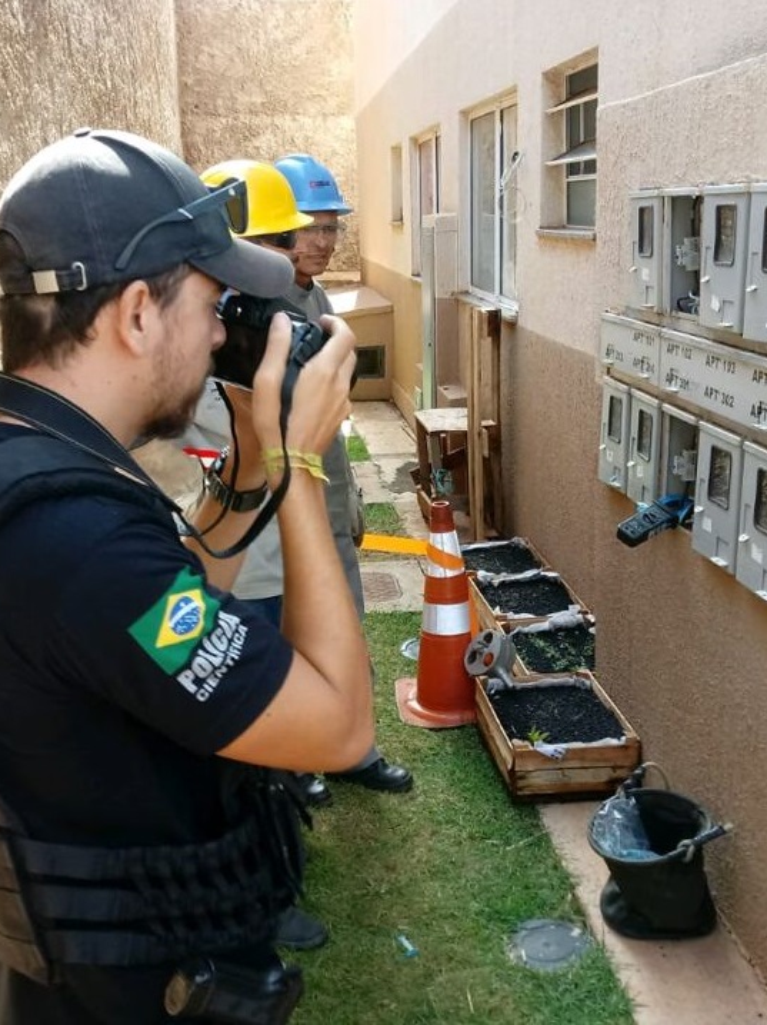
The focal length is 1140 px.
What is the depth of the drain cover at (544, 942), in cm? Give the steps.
Endpoints: (507, 945), (591, 945)
True span ≈ 24.5 cm
Span in pixels = 591 − 507 = 84 px
Distance from the camera = focal length × true span / span in pixels = 1140 × 24.5 / 84 = 332.5 cm
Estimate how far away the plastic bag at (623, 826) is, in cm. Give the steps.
Endpoints: (617, 790), (646, 860)
True span ≈ 22.7 cm
Span in pixels = √((646 − 617)² + (860 − 790)²) = 76 px
Distance from the camera = focal length × true span / span in pixels = 1140 × 22.7 / 76 = 340.5 cm
